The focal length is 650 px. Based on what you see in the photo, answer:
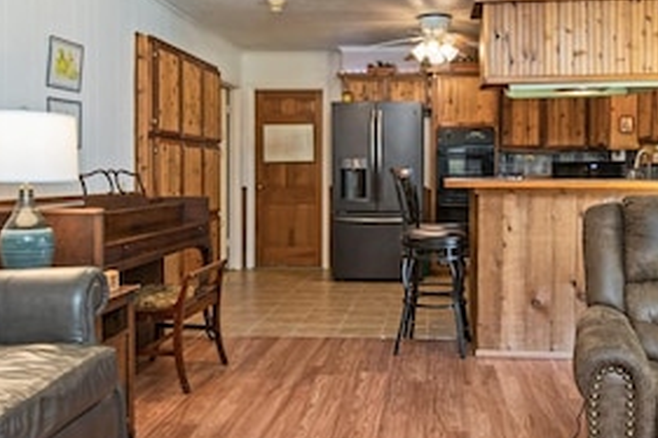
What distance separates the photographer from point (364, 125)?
21.2 feet

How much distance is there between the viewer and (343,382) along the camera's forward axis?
11.0 ft

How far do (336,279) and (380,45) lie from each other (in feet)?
8.31

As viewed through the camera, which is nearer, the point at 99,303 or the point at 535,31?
the point at 99,303

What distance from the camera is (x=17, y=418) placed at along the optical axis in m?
1.74

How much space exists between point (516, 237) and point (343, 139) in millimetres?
3087

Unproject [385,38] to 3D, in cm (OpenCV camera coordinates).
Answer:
(61, -186, 653)

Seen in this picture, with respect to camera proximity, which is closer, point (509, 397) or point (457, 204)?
point (509, 397)

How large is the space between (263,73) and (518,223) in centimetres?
436

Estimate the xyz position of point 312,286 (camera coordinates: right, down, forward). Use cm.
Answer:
(-11, 62, 617)

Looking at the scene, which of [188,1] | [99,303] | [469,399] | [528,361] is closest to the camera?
[99,303]

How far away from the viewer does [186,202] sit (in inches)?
166

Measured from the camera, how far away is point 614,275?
7.54 ft

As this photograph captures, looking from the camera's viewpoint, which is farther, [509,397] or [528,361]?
[528,361]

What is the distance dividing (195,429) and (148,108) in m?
2.76

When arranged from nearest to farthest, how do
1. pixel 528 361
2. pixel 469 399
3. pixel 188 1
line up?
pixel 469 399
pixel 528 361
pixel 188 1

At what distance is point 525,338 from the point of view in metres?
3.75

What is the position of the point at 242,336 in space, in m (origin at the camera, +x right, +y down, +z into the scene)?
(-0.54, 0.75, 4.37)

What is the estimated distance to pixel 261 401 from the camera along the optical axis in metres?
3.14

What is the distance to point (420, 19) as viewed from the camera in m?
5.28

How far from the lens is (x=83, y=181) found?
412 centimetres

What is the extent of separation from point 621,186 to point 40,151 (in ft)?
9.57

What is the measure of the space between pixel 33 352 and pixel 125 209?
4.61 feet
